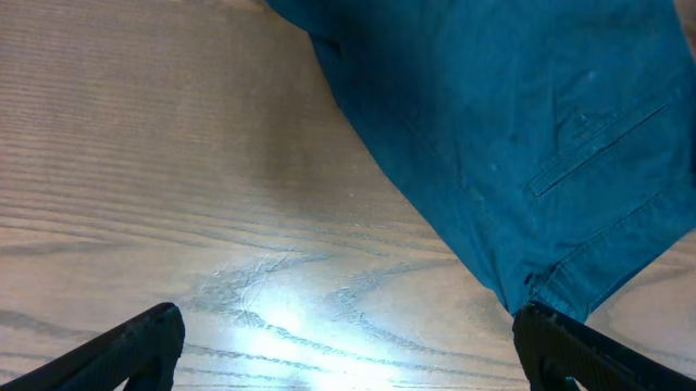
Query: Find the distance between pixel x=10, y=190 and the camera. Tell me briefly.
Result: In this image, the depth of pixel x=10, y=190 is roughly 0.244 meters.
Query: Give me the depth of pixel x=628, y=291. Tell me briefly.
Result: The z-distance from the camera to pixel x=628, y=291 is 0.288 meters.
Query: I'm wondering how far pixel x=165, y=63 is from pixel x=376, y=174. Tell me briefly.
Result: The distance of pixel x=376, y=174 from pixel x=165, y=63 is about 0.176 meters.
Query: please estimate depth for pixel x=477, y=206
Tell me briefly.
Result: The range from the camera to pixel x=477, y=206 is 0.277 meters.
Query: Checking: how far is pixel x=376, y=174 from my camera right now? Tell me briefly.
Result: From where the picture was taken, pixel x=376, y=174 is about 0.271 meters away.
